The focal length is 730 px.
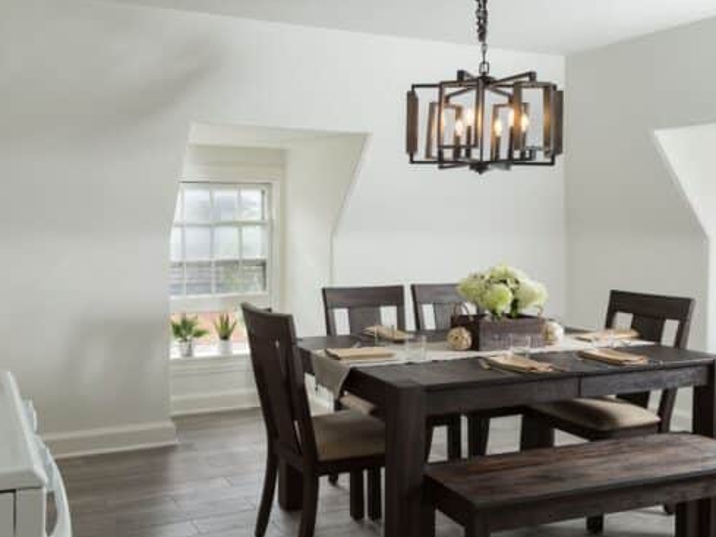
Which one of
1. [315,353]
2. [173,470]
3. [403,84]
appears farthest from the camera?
[403,84]

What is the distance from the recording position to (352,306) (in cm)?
378

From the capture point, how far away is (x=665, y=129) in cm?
460

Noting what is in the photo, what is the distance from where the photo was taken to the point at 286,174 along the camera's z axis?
5329 millimetres

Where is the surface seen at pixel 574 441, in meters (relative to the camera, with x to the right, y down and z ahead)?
(1.31, 1.05, 4.63)

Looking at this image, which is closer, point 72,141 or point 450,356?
point 450,356

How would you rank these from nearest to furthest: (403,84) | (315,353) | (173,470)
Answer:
(315,353), (173,470), (403,84)

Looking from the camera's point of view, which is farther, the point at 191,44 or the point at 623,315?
the point at 623,315

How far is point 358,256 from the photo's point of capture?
482 cm

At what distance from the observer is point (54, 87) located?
3694 millimetres

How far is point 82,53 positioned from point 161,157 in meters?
0.69

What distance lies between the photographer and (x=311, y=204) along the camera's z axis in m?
5.07

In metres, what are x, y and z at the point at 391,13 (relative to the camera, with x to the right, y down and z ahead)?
(0.19, -1.42, 4.06)

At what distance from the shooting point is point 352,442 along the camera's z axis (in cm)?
278

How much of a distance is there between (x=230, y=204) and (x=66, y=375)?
180cm

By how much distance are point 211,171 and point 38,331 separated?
67.6 inches

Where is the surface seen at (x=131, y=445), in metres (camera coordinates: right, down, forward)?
(-1.30, 1.01, 4.08)

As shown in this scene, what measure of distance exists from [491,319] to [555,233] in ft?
8.14

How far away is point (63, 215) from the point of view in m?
3.82

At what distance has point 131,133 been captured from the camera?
12.8 ft

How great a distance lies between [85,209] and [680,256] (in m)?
3.64

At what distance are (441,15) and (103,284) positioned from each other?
2.43 meters
